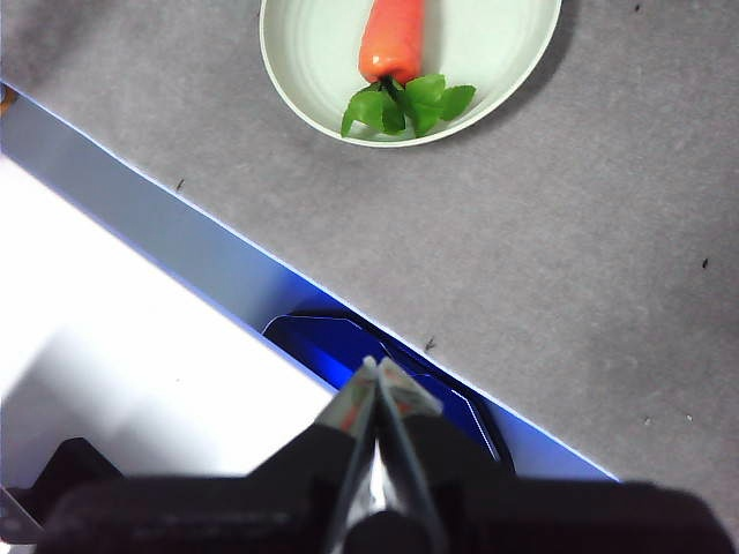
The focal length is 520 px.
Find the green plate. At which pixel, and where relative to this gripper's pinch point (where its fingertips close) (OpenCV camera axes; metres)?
[318,59], offset (-0.044, -0.182, 0.244)

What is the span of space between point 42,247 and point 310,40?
0.853ft

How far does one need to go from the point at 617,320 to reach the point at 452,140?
15.2 centimetres

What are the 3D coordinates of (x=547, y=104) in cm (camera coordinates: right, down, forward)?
(10.7, -10.9, 33.2)

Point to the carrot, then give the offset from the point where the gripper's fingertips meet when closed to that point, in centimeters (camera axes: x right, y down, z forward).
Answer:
(393,39), offset (0.9, -17.3, 19.1)

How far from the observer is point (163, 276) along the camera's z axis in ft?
1.24

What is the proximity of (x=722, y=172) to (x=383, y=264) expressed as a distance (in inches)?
8.05

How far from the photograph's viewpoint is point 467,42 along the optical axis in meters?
0.35

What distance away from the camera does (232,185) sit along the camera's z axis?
0.38m

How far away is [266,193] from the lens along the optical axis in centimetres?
36.9

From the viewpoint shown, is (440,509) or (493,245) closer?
(440,509)

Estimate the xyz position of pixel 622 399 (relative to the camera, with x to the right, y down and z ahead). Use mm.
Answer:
(137, 70, 294)

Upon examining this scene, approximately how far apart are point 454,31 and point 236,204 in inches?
7.57

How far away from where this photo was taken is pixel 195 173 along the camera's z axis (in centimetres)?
38.4

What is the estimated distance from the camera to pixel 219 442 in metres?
0.35

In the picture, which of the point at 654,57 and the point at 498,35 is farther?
the point at 498,35

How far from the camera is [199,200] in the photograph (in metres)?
0.38

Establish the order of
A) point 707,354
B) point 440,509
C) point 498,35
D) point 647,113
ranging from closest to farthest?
point 440,509 → point 707,354 → point 647,113 → point 498,35

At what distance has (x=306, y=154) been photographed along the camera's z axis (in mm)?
367
